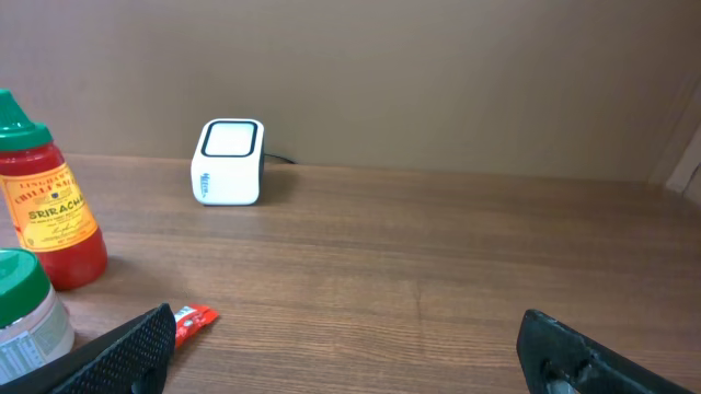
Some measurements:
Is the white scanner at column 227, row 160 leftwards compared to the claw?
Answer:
yes
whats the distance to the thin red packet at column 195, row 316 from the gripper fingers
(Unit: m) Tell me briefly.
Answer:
Something like 0.257 m.
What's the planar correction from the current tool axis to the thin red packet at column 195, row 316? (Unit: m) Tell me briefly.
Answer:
Go 0.132 m to the left and 0.150 m down.
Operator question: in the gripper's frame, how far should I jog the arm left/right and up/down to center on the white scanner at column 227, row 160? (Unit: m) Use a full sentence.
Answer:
Move the gripper 0.163 m to the left and 0.083 m down.
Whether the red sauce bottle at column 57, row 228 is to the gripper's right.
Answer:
no
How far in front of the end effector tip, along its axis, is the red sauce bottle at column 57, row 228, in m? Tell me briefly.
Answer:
The red sauce bottle at column 57, row 228: 0.196 m.
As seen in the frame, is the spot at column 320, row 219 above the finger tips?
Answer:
Yes.
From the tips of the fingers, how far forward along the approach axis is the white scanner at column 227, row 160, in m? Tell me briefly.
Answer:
0.380 m from the fingertips.
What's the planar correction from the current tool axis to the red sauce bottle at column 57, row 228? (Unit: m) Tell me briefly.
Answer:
Go 0.256 m to the left and 0.083 m down.
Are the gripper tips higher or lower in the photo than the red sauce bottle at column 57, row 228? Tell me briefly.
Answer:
The gripper tips are lower in the photo.
